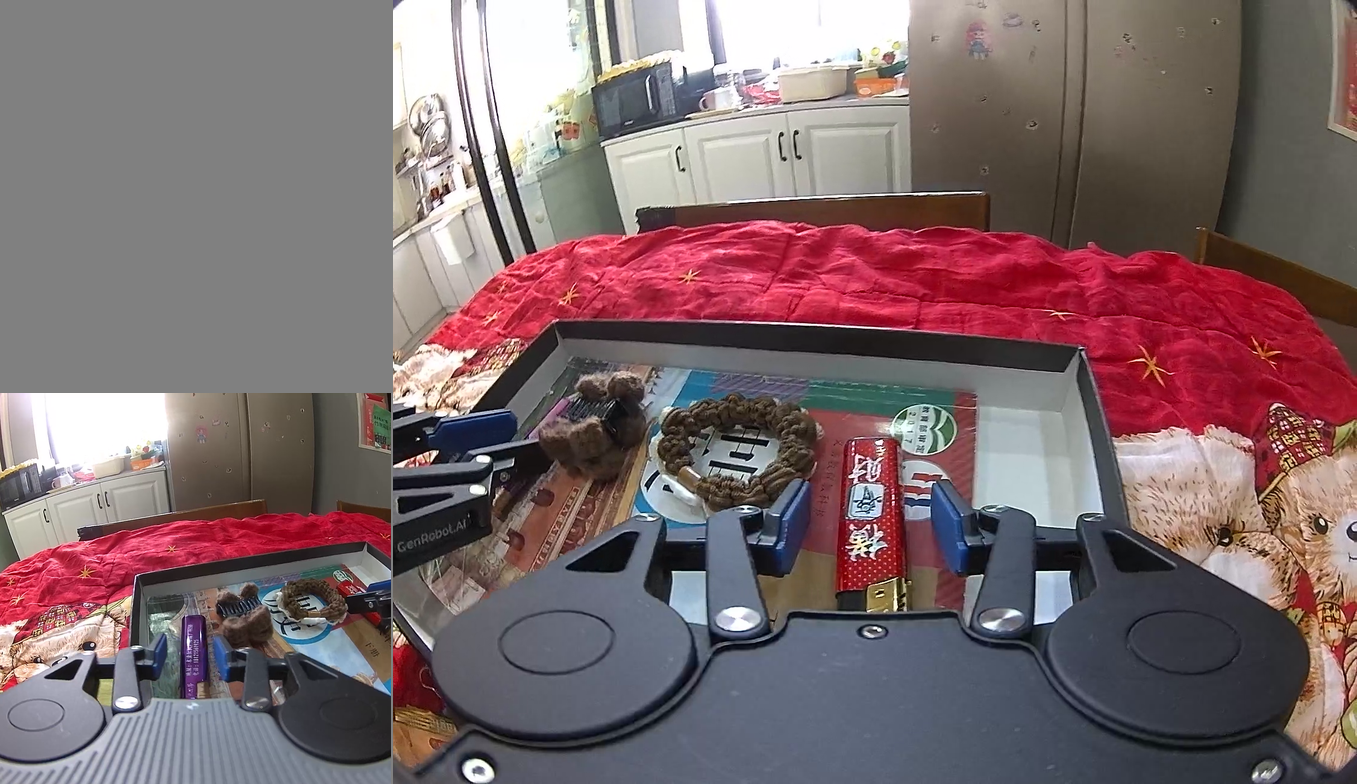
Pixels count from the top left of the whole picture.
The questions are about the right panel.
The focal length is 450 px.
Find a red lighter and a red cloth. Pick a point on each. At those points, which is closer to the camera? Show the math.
Red lighter: at (872, 520), depth ≈ 15.7 cm
Red cloth: at (937, 283), depth ≈ 31.6 cm
Comparison: 15.7 < 31.6
Closer to the camera: red lighter
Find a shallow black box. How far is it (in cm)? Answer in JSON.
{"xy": [814, 338], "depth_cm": 22.0}
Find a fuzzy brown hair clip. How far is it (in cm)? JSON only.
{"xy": [593, 422], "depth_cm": 17.5}
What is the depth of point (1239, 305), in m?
0.28
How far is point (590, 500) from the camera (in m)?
0.18
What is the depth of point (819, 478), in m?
0.19
